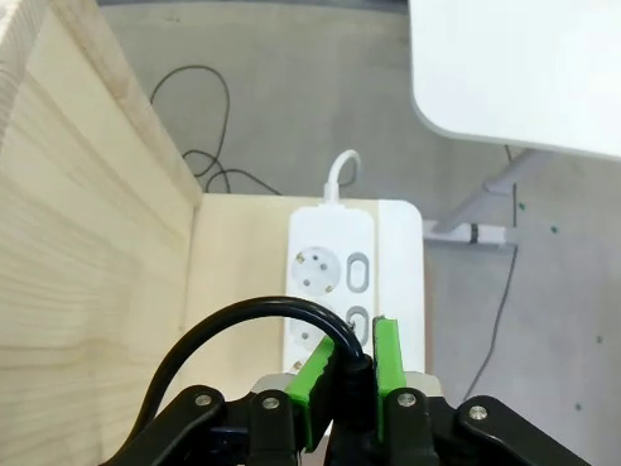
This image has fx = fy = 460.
### Let me know the depth of the power strip @ (359, 254). I need it in centimetres.
35.9

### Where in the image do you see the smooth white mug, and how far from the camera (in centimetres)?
not in this picture

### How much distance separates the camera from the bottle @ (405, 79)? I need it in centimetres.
no bottle in this image

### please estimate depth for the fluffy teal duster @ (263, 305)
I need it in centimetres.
not in view

